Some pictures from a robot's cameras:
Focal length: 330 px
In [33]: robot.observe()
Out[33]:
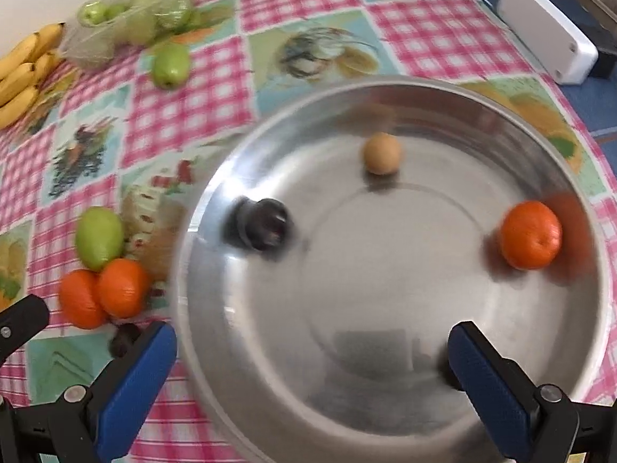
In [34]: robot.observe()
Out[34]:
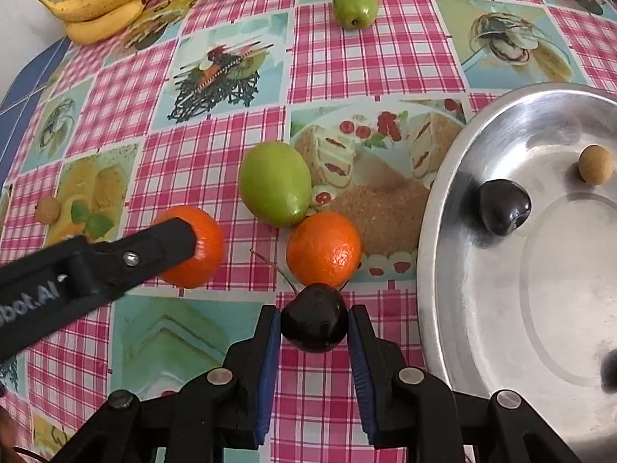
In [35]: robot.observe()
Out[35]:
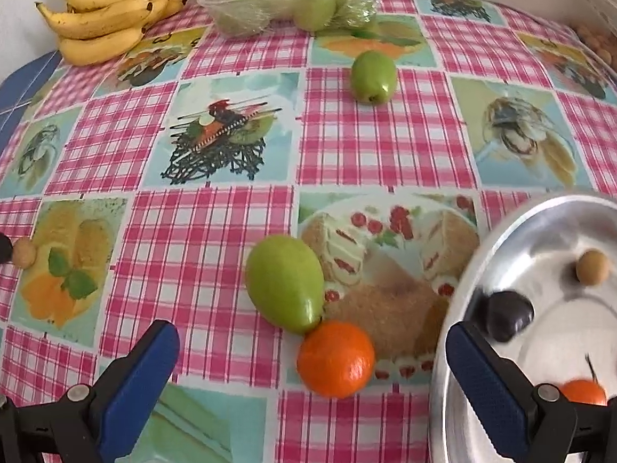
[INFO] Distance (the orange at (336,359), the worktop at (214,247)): 10.5cm
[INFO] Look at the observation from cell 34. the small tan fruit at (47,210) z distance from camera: 22.5cm
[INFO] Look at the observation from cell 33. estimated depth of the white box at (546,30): 18.7cm
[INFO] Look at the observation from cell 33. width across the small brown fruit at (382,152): 2.4cm
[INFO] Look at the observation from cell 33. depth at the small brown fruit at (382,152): 17.9cm
